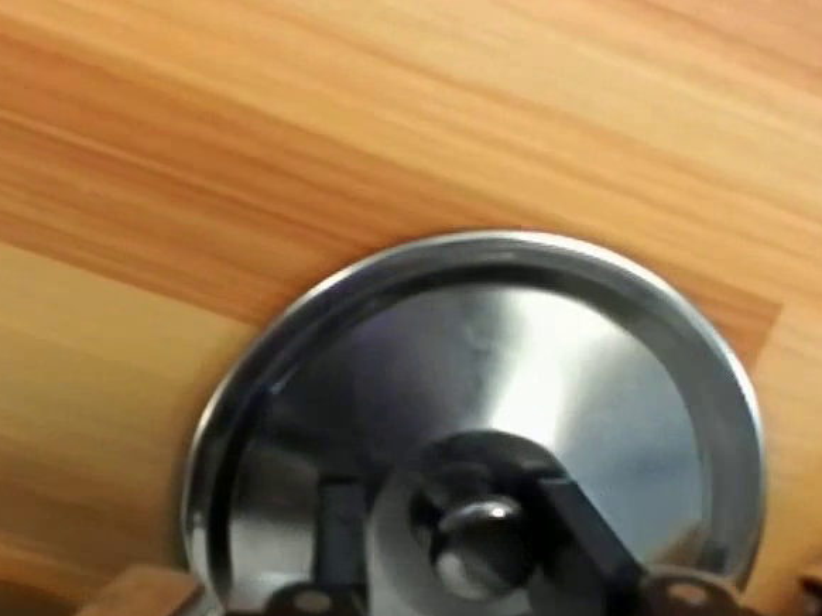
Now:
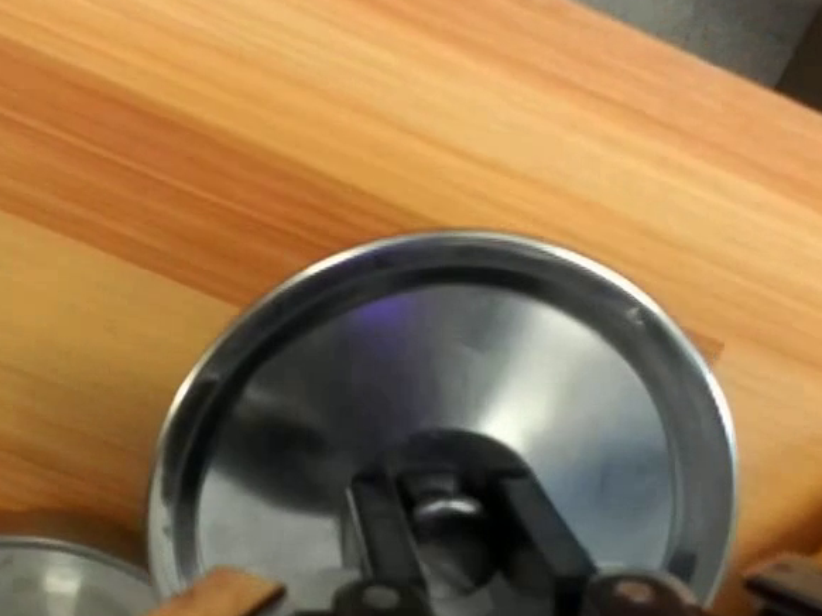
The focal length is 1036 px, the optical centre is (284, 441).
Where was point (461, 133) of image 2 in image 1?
[440, 49]
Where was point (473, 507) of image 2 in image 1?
moved
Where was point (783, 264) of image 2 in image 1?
out of view
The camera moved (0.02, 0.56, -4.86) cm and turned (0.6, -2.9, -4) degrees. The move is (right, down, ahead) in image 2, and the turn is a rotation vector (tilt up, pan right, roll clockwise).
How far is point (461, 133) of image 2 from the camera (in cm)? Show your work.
Match in image 1: (440, 49)
Lens distortion: small
Without the rotation = (440, 49) rotated by (-0.6, 2.9, 4) degrees = (520, 71)
Parallax in y = 71 - 133 = -62 px
Pixels from centre = 71 - 441 = -370 px
Depth = (focal length × move down - pixels from centre × move ahead) / parallax = (1036 × 0.56 - (-370) × (-4.86)) / (-62) = (580.16 - 1798.2) / (-62) = -1218.04 / (-62) = 19.6 cm
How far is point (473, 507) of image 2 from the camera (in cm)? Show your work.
Match in image 1: it moved, so can't triangulate
Estimated depth ≈ 17.0 cm
